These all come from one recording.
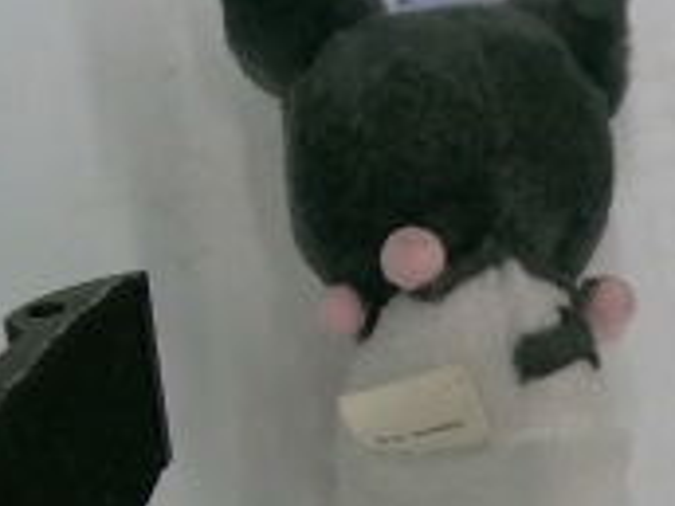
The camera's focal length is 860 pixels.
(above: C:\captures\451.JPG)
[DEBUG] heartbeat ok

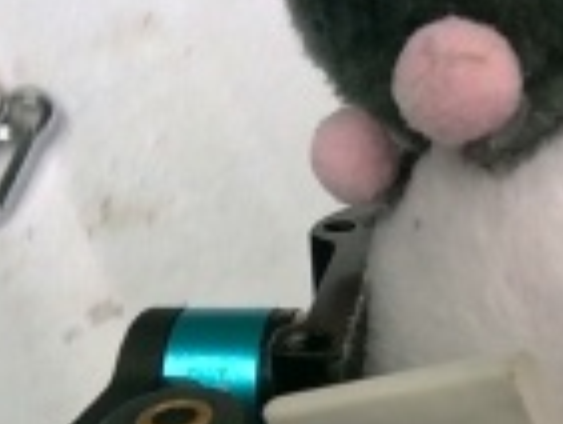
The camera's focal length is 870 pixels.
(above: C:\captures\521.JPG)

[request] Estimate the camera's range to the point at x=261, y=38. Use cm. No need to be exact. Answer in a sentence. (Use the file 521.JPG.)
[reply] The depth at the point at x=261, y=38 is 30 centimeters.
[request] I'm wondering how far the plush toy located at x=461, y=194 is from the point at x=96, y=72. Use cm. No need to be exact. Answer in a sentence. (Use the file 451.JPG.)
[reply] Between the point at x=96, y=72 and the plush toy located at x=461, y=194, the distance is 10 centimeters.
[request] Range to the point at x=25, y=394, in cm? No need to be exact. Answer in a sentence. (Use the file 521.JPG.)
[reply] The point at x=25, y=394 lies at roughly 24 centimeters from the camera.
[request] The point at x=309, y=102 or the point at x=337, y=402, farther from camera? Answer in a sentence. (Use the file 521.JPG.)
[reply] Between the point at x=309, y=102 and the point at x=337, y=402, the object deeper in the scene is the point at x=309, y=102.
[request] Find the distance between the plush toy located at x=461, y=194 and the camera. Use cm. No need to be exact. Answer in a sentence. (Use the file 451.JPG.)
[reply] The depth of the plush toy located at x=461, y=194 is 13 centimeters.
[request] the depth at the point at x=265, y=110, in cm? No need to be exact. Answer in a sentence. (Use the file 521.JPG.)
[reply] The depth at the point at x=265, y=110 is 28 centimeters.
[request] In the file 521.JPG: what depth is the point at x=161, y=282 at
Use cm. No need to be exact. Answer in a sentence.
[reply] Looking through the camera, the point at x=161, y=282 is about 25 centimeters away.
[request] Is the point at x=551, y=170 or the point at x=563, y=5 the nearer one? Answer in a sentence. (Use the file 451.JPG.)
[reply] Out of the point at x=551, y=170 and the point at x=563, y=5, closest to the camera is the point at x=551, y=170.
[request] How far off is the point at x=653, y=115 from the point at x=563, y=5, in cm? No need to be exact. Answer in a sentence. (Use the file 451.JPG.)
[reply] The vector from the point at x=563, y=5 to the point at x=653, y=115 has a length of 5 centimeters.
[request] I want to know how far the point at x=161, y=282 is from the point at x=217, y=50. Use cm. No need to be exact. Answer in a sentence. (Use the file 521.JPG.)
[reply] Measured point to point, the point at x=161, y=282 and the point at x=217, y=50 are 9 centimeters apart.
